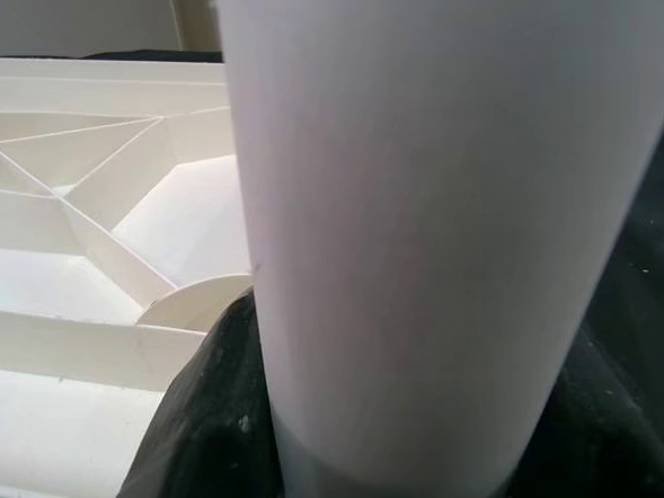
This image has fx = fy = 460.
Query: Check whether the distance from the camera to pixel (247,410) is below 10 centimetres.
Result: Yes
